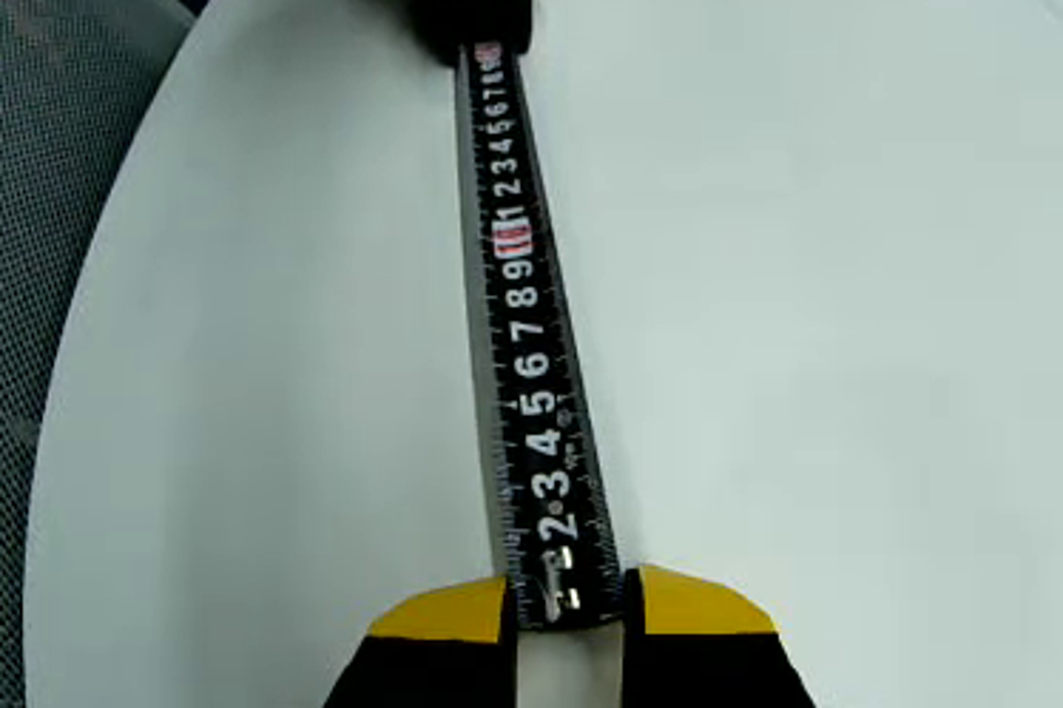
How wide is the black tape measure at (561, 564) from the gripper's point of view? approx. 0.024 metres
